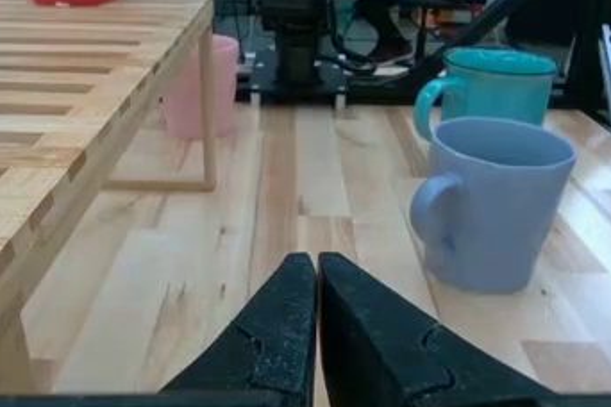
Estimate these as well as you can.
Q1. What's the spacing between the jaw tips and the handle at [436, 193]?
A1. 28.1 centimetres

